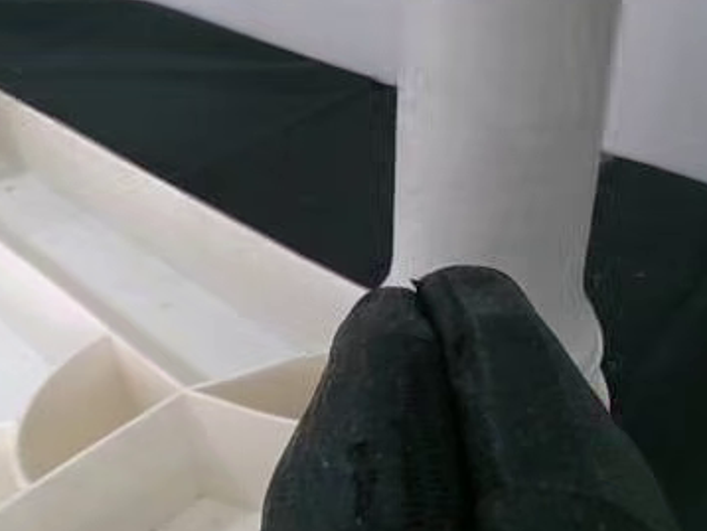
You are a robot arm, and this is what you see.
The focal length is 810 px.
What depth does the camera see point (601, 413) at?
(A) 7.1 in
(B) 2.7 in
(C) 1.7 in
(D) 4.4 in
(B) 2.7 in
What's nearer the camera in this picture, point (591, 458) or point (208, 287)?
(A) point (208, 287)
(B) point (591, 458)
(B) point (591, 458)
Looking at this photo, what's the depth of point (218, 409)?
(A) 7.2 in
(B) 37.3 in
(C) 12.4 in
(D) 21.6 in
(A) 7.2 in
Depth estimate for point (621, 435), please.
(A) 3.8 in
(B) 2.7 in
(B) 2.7 in
